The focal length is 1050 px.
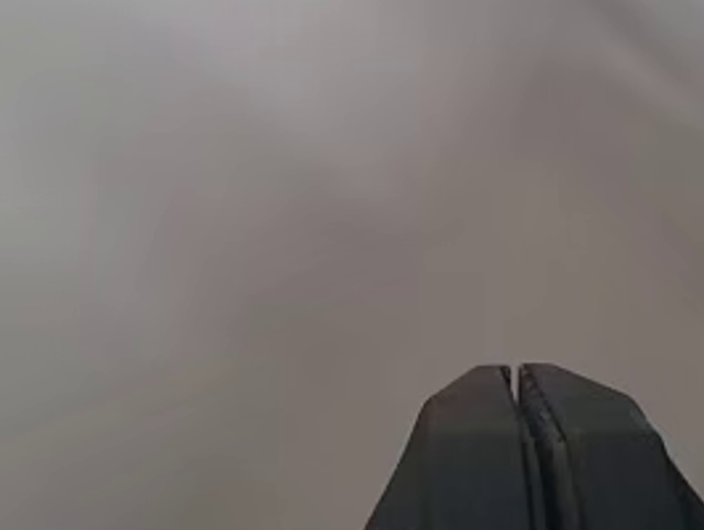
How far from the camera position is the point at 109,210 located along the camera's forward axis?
0.424 feet

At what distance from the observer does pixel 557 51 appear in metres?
0.223

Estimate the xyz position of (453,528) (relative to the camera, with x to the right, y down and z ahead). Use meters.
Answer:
(0.007, 0.017, 0.068)

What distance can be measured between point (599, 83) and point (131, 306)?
140 millimetres

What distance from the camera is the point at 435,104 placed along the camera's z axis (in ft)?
0.605

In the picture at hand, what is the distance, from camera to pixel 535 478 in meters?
0.072

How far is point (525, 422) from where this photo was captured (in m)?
0.079

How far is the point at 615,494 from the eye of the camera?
2.74 inches

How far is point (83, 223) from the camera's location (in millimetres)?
126

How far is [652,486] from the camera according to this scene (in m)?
0.070

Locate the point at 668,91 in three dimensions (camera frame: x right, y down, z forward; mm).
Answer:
(75, -41, 245)

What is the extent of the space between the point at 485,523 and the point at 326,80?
11.5 centimetres

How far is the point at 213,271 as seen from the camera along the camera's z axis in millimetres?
132

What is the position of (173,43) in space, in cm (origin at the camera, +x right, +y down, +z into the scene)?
(-2.6, -3.2, 15.6)
